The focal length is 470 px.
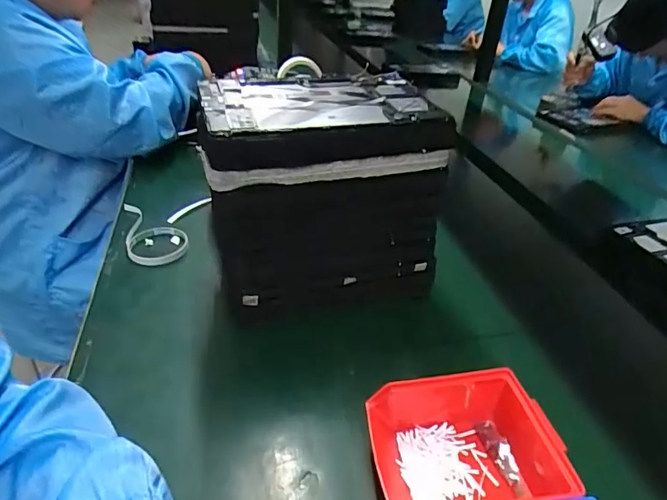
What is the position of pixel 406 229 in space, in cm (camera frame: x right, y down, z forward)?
(8.3, -2.3, 53.2)

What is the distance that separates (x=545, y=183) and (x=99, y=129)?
3.771 ft

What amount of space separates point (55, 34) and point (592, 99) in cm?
134.2

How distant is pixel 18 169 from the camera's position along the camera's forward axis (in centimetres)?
90.9

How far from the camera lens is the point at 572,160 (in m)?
1.261

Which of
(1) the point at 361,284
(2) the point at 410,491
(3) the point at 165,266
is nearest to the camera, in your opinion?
(2) the point at 410,491

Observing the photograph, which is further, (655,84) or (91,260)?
(655,84)

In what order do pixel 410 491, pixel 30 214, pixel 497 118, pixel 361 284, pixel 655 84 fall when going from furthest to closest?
pixel 497 118 > pixel 655 84 > pixel 30 214 > pixel 361 284 > pixel 410 491

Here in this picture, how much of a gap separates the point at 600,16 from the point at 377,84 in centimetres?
102.0

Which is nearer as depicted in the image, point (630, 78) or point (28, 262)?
point (28, 262)

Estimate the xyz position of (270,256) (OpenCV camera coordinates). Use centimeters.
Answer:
(-6.8, 0.7, 50.2)

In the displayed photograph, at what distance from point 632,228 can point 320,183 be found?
54.2cm

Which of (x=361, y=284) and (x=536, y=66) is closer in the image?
(x=361, y=284)

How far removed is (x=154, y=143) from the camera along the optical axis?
91.9 cm

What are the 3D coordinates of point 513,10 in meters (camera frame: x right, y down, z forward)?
(0.612, -0.816, 1.590)

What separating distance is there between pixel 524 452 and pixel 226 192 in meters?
0.372

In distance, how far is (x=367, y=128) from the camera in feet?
1.473

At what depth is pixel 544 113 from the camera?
120.9cm

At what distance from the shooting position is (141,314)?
0.556m

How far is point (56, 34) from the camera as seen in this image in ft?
3.010

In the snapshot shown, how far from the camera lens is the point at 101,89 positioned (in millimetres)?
882

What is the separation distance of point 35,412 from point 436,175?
16.48 inches

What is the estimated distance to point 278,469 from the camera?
408mm
